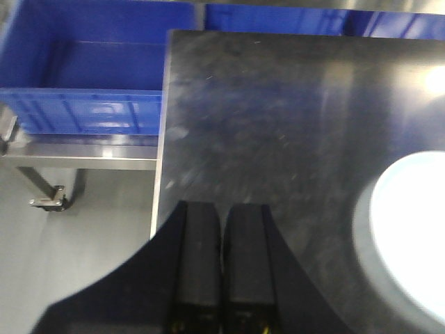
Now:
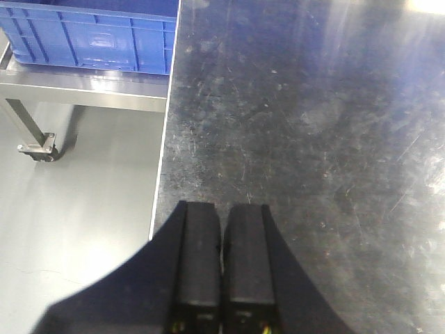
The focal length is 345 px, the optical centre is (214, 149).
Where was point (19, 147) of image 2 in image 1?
[31, 201]
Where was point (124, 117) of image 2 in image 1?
hidden
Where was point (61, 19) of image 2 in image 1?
[63, 99]
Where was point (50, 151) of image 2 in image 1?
[60, 203]
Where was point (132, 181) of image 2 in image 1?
[140, 225]
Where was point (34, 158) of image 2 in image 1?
[46, 210]
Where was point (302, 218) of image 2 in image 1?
out of view
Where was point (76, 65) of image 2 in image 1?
[79, 132]
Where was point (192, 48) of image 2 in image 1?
[173, 176]
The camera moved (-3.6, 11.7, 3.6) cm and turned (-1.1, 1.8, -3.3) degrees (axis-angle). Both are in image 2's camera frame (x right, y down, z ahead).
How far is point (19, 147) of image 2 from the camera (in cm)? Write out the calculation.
In image 1: (31, 201)
Lens distortion: small
Without the rotation = (31, 201) rotated by (1.1, -1.8, 3.3) degrees = (15, 184)
Shift in y = 184 - 147 = 37 px
Pixels from centre = 184 - 149 = 35 px
Depth = (focal length * move down - pixels from centre * move ahead) / shift = (345 * 11.7 - 35 * 3.6) / 37 = (4036.5 - 126) / 37 = 3910.5 / 37 = 105.7 cm
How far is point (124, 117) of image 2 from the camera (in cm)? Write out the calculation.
In image 1: hidden, so can't triangulate
Depth by eye: about 127.2 cm
